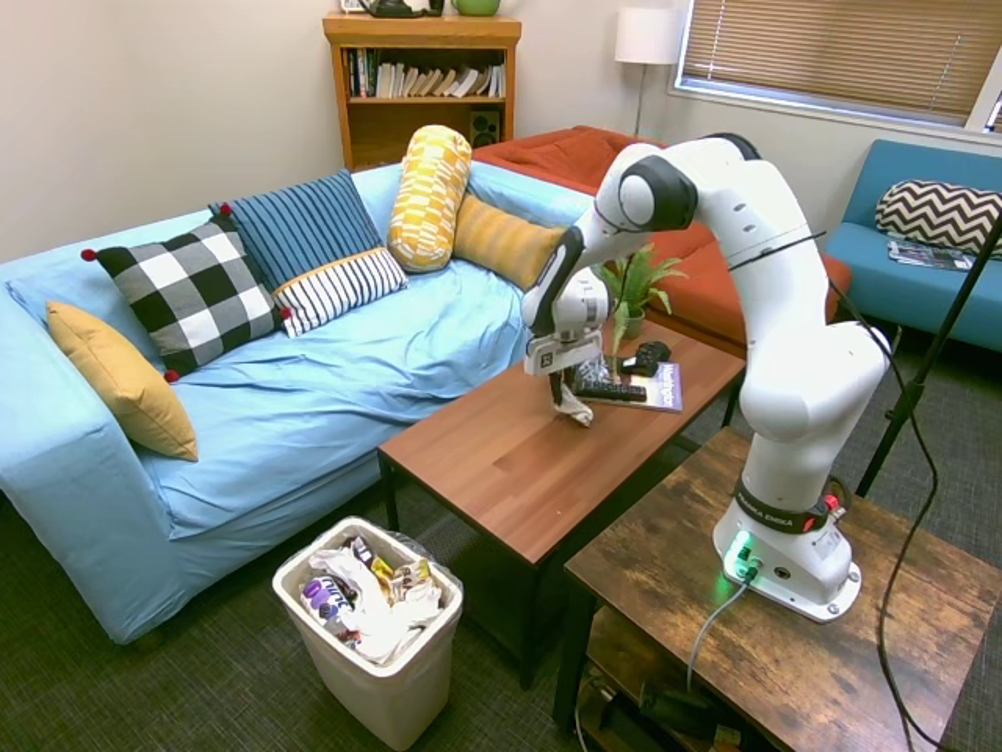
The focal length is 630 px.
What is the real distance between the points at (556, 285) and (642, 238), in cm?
17.3
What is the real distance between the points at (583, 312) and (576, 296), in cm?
3.2
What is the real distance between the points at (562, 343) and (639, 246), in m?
0.34
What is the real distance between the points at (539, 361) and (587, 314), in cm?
17.5
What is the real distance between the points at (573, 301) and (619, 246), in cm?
17.6
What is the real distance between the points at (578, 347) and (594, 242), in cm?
37.6
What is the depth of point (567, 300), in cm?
117.6
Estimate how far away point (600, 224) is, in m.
1.02
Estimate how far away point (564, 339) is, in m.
1.32
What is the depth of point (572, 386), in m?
1.42
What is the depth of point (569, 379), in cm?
141.0
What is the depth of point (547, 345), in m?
1.32
